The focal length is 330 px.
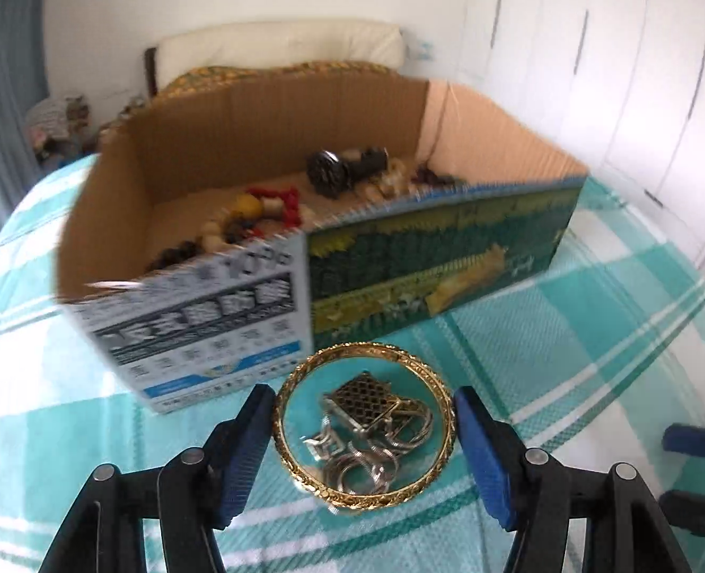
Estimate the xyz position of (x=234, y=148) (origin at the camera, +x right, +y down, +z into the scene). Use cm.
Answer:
(-9.9, -11.7, 24.6)

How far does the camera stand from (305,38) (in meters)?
1.639

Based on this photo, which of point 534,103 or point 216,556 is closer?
point 216,556

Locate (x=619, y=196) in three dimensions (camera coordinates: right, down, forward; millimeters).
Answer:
(377, -137, 339)

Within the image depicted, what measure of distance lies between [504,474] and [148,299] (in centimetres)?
11.1

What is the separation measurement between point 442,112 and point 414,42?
8.188 ft

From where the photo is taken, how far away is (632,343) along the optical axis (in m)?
0.170

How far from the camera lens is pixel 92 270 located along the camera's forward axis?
11.1cm

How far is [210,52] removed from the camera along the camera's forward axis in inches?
58.56

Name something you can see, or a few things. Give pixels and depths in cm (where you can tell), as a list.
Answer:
- box [312, 254]: 10.7 cm
- gold bangle [363, 427]
- bed [605, 327]: 18.0 cm

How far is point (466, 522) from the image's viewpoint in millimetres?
103

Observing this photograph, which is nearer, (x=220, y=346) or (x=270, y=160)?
(x=220, y=346)

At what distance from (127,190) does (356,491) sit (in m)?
0.234

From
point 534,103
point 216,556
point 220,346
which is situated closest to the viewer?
point 216,556

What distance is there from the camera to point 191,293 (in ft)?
0.312

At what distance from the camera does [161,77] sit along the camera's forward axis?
1481 millimetres

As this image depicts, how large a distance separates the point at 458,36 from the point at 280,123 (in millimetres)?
2832

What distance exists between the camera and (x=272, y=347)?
0.434 ft
